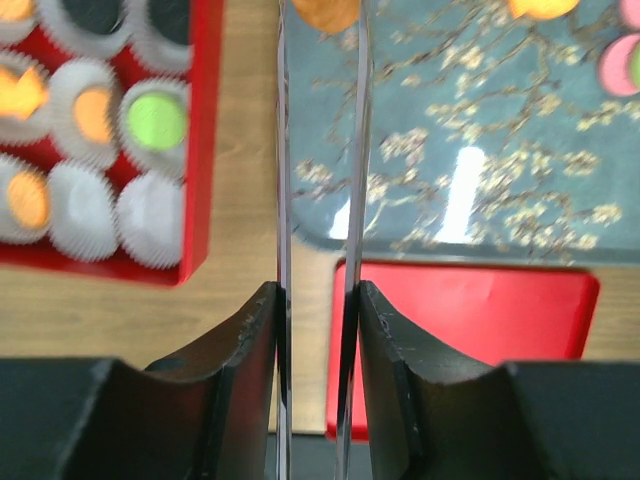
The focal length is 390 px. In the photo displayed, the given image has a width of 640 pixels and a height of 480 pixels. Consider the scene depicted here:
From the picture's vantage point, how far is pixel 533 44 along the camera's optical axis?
30.6 centimetres

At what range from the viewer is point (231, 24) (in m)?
0.312

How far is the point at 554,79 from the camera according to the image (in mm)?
313

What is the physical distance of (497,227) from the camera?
35.1cm

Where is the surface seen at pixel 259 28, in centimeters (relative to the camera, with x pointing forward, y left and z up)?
(31.2, 5.2, 17.3)

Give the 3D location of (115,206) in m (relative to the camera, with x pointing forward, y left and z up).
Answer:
(0.332, 0.178, 0.031)

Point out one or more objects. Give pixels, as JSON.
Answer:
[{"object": "orange cookie", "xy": [325, 12]}]

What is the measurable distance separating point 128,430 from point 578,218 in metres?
0.396

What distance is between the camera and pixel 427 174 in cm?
33.8

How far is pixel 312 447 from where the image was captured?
16.88 inches

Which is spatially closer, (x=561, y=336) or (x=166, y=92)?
(x=166, y=92)

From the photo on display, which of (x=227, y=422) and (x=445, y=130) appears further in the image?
(x=445, y=130)

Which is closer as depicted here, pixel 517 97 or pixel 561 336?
pixel 517 97

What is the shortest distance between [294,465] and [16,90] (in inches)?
17.50

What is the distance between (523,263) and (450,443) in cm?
35.0

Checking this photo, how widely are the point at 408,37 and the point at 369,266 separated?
19.5 centimetres

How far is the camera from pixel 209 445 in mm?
64

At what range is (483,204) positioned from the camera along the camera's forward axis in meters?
0.345
